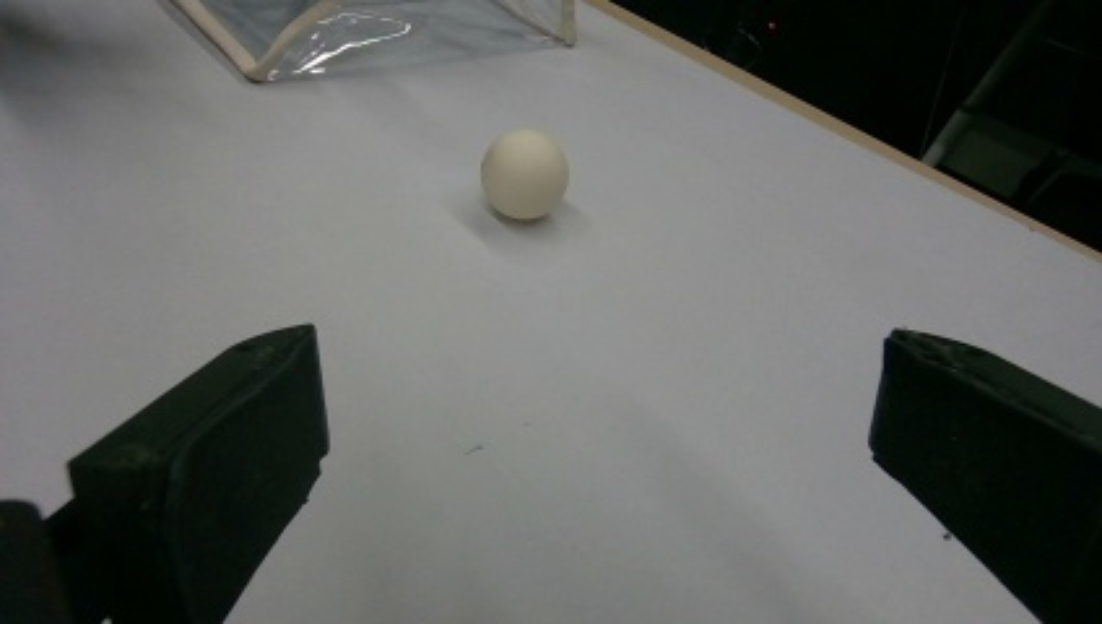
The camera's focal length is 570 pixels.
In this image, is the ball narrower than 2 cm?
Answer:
No
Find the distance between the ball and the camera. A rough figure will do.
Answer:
About 24 cm
